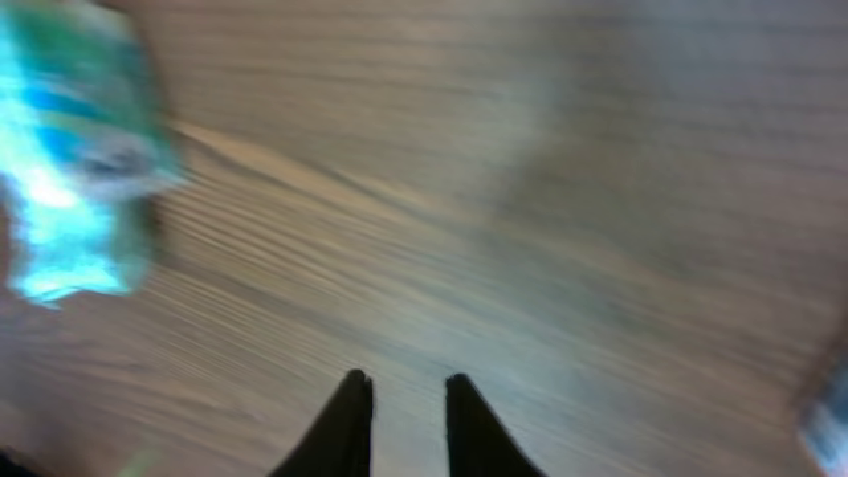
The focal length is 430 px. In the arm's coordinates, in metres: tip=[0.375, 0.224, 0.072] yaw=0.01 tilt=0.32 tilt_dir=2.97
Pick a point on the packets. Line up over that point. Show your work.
Packets: at (73, 158)
Spot straight below the gripper: (485, 256)
Error right in the image ≈ -0.148 m
Error up in the image ≈ 0.036 m
Image right, in the arm's axes = (cos(yaw), sin(yaw)) = (cos(0.01), sin(0.01)) = (1.000, 0.010)
Image up, in the arm's axes = (-sin(yaw), cos(yaw)) = (-0.010, 1.000)
Move = error right × image right + error up × image up = -0.148 × (1.000, 0.010) + 0.036 × (-0.010, 1.000) = (-0.148, 0.035) m
Target = tip + move = (0.375, 0.224) + (-0.148, 0.035) = (0.227, 0.259) m
Length of the move = √((-0.148)² + 0.035²) = 0.152 m
Lined up already (within 0.02 m)? 0.152 ≥ 0.02, so no
